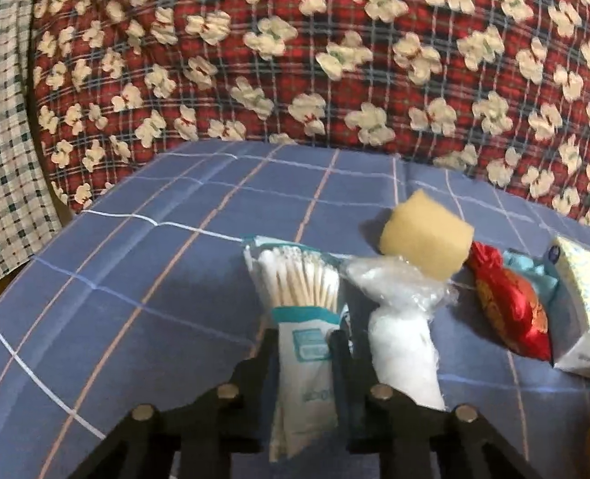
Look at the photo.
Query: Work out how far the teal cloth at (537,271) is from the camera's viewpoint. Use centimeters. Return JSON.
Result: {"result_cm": 18.3}
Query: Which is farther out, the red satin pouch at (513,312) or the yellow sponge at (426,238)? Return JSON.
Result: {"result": "yellow sponge"}
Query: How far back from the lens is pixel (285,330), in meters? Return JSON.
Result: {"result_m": 0.105}
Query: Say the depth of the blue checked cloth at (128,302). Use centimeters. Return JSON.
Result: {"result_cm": 17.4}
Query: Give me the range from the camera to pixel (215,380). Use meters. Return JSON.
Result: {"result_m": 0.135}
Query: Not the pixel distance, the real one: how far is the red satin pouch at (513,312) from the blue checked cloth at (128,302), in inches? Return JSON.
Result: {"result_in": 10.1}
